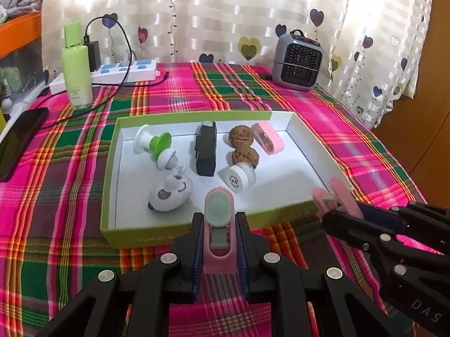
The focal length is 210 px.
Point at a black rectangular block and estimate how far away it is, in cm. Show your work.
Location: (206, 150)
Edges: (193, 148), (216, 149)
Span in the image = sqrt((216 - 193)^2 + (149 - 148)^2) = 23 px
Physical span ≈ 2.5 cm
Distance = focal length * physical span / span in the image = 210 * 2.5 / 23 = 22.8 cm
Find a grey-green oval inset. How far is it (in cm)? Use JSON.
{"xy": [218, 233], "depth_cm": 10.5}
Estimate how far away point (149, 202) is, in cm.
17.5
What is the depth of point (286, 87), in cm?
44.0
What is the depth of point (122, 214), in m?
0.171
